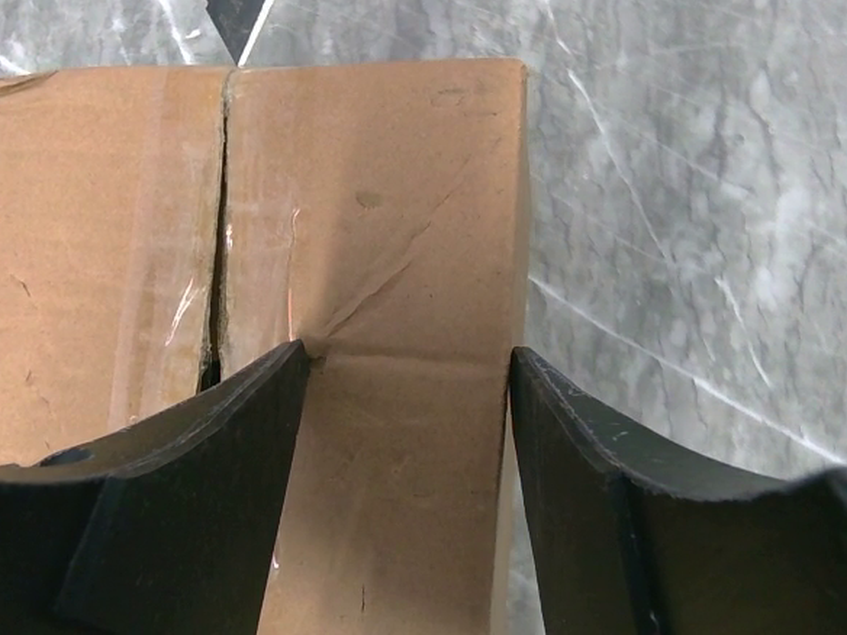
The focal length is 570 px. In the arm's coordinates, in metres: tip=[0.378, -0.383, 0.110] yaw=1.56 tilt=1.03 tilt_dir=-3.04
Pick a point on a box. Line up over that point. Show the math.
Box: at (171, 221)
Spot straight below the gripper: (406, 358)
Offset right in the picture ≈ -0.064 m
Offset up in the picture ≈ 0.036 m
Picture right, in the arm's axes = (cos(yaw), sin(yaw)) = (cos(1.56), sin(1.56)) = (0.011, 1.000)
Picture up, in the arm's axes = (-sin(yaw), cos(yaw)) = (-1.000, 0.011)
Move = offset right × picture right + offset up × picture up = -0.064 × (0.011, 1.000) + 0.036 × (-1.000, 0.011) = (-0.037, -0.064) m
Target = tip + move = (0.378, -0.383) + (-0.037, -0.064) = (0.341, -0.447) m
Distance to move = √((-0.037)² + (-0.064)²) = 0.074 m
Lined up before the move (within 0.02 m)? 0.074 ≥ 0.02, so no
